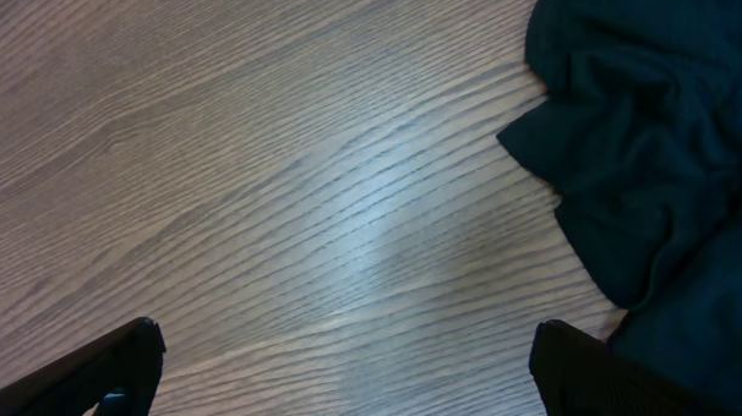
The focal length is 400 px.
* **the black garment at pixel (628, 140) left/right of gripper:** Right.
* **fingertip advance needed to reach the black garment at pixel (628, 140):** 16.5 centimeters.
